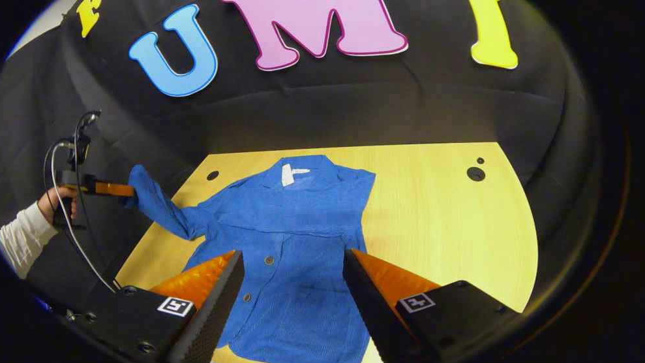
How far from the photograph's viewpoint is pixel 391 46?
0.34 metres

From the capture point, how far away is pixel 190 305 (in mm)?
61

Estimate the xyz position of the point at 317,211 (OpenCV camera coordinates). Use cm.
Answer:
(-0.9, 7.9, 47.8)

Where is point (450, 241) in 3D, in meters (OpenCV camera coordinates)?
(0.262, 0.138, 0.348)

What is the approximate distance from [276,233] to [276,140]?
0.37 m

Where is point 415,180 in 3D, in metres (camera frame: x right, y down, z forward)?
(0.238, 0.001, 0.493)

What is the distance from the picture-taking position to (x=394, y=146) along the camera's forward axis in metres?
0.61

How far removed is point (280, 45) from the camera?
1.229 ft

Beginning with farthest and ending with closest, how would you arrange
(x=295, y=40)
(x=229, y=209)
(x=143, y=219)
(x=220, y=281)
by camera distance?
1. (x=143, y=219)
2. (x=229, y=209)
3. (x=295, y=40)
4. (x=220, y=281)

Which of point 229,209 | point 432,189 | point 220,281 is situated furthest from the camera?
point 229,209

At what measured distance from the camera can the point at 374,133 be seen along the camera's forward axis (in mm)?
587

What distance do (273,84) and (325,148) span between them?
0.949 ft

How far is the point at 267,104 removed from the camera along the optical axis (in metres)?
0.55

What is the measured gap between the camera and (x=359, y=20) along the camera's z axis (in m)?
0.30

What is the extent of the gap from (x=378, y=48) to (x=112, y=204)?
134.3cm

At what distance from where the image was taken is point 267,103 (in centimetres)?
54.2

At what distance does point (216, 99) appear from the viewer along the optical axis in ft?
1.77

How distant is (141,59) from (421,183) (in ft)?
3.08

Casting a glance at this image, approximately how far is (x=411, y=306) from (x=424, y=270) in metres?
0.32

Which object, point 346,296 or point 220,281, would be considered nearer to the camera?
point 220,281

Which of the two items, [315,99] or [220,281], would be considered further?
[315,99]

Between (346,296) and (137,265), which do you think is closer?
(346,296)

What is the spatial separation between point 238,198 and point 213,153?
0.37 meters
